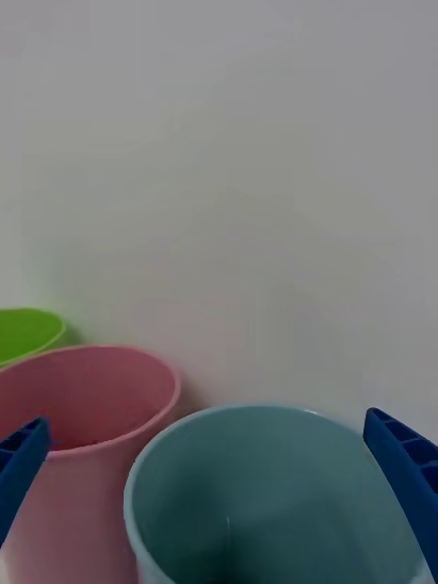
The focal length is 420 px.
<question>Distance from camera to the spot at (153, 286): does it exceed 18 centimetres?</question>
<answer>Yes.</answer>
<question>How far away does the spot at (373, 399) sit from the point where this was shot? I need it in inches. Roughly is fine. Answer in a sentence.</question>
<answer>Seen from the camera, the spot at (373, 399) lies at a depth of 11 inches.</answer>
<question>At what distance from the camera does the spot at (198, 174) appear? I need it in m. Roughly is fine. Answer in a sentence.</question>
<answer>The spot at (198, 174) is at a depth of 0.33 metres.</answer>
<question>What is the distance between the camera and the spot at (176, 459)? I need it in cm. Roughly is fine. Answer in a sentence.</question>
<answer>Measured from the camera, the spot at (176, 459) is 28 centimetres away.</answer>
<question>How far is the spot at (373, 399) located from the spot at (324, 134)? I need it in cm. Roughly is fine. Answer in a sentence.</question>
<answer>The straight-line distance between the spot at (373, 399) and the spot at (324, 134) is 18 centimetres.</answer>
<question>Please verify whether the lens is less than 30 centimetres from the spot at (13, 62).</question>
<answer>No.</answer>
